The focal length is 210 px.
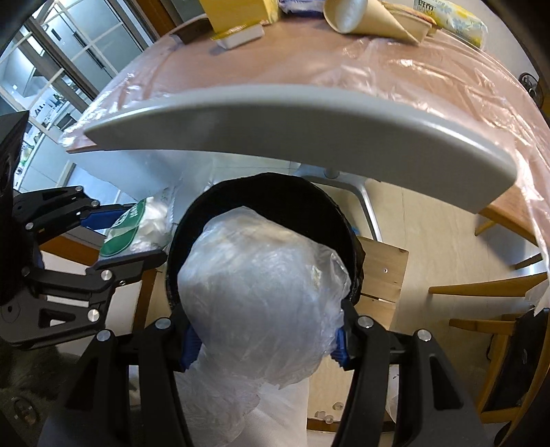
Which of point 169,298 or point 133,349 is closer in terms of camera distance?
point 133,349

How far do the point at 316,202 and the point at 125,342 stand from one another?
0.239 meters

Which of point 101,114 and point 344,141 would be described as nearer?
point 344,141

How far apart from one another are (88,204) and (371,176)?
0.188 meters

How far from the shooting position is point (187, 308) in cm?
8.1

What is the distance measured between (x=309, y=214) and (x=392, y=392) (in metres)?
0.675

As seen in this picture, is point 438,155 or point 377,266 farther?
point 377,266

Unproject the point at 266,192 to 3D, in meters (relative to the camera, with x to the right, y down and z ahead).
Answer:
(0.003, -0.053, 0.285)

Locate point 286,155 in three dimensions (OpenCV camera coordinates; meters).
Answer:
(0.010, -0.036, 0.095)

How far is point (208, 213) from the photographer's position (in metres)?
0.288

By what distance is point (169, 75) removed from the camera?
140 millimetres

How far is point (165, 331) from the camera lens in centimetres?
6.7

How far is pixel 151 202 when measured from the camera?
0.422ft

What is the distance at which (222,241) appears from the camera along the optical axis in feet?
0.287

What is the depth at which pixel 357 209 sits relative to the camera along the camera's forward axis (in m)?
0.859

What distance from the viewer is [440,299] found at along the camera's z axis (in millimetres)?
662

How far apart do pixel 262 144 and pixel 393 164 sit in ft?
0.190
